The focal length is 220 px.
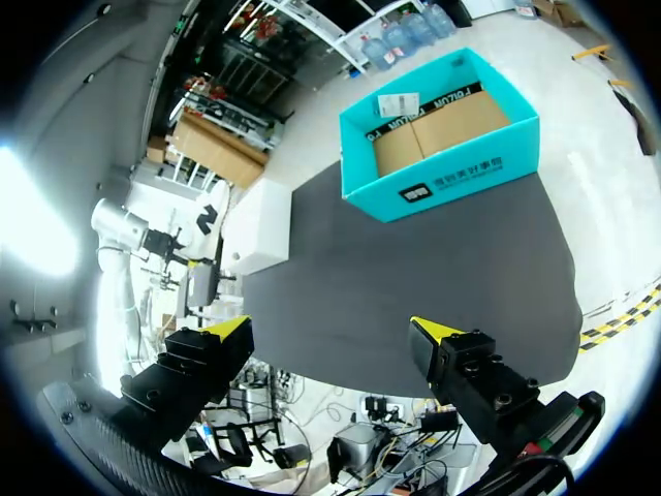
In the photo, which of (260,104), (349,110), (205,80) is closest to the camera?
(349,110)

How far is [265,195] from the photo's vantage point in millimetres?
785

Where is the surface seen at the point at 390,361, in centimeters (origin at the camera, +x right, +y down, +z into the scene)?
(13.2, 26.1, 42.1)

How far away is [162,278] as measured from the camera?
56.43 inches

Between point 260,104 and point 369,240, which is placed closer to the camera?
point 369,240

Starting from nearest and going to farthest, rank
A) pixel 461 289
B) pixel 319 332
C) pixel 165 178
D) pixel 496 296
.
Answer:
pixel 496 296, pixel 461 289, pixel 319 332, pixel 165 178

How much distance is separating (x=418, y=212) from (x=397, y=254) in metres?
0.11

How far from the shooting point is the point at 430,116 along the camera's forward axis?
1.589 feet

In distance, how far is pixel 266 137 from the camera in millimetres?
3281

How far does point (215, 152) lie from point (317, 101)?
181.6cm

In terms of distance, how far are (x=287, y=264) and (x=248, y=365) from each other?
199.8cm

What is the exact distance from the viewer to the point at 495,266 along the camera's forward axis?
1.054ft

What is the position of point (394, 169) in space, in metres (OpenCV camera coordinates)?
(0.165, -0.191, 0.535)

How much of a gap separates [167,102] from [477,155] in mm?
5385

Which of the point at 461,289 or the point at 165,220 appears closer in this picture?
the point at 461,289

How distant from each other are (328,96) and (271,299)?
287.8cm

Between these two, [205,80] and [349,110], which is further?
[205,80]

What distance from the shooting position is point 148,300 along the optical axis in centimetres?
128.2

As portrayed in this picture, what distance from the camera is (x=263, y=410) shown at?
1622mm

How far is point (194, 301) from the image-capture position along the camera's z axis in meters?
1.97

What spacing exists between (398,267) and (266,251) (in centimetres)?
45.2

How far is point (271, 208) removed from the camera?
2.596ft

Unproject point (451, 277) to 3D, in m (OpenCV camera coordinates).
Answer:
(0.238, 0.068, 0.381)
